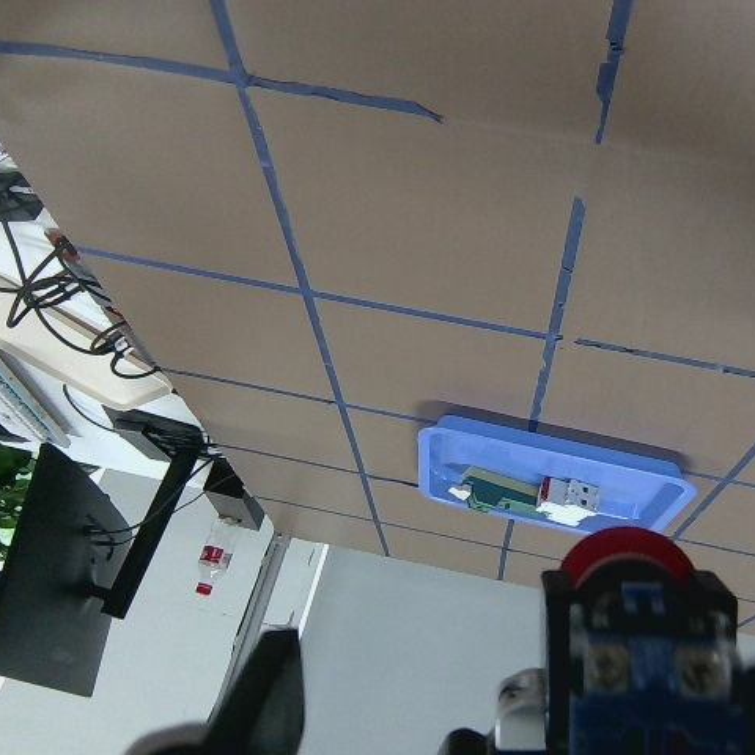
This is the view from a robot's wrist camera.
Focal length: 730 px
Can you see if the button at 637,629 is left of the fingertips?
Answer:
no
